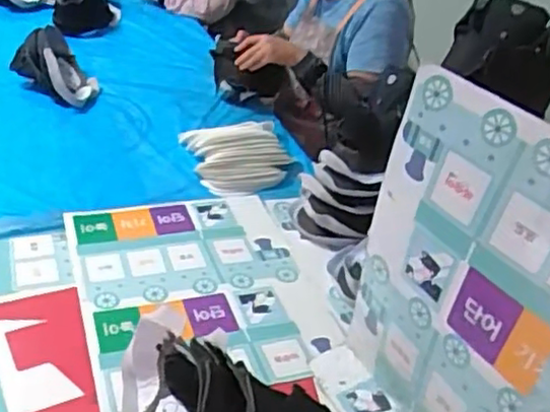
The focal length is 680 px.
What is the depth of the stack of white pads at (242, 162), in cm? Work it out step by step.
Edge pixels: (194, 172), (291, 157)
Actual size ≈ 21.6 cm
Apparent size = √((291 − 194)² + (172 − 157)²) = 98 px
Distance = focal length × actual size / apparent size = 680 × 21.6 / 98 = 149.9 cm
